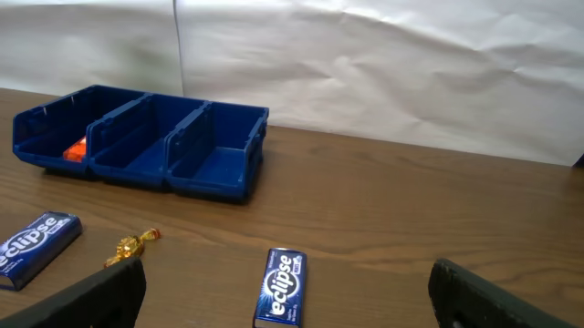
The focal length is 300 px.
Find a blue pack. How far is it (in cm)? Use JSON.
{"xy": [278, 309], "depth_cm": 24.0}
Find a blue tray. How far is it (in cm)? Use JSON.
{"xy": [181, 142], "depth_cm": 38.6}
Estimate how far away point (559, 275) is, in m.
0.34
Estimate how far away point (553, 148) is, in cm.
58.2
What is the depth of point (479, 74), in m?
0.53
